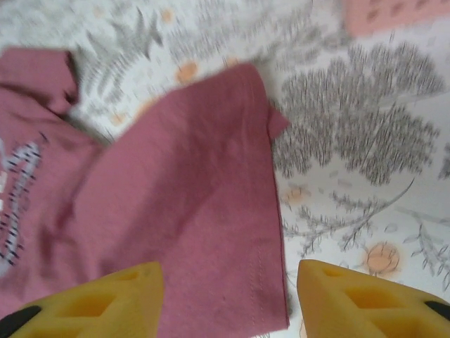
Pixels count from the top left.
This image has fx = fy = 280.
| the pink cloth at x=207, y=239 sideways correction | Left 1.5 cm. |
| the pink basket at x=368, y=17 sideways correction | Right 9.9 cm. |
| gripper-frame vertical shift to the pink basket | Up 8.7 cm. |
| the pink basket forward distance from tips along the gripper's pointing direction | 14.7 cm. |
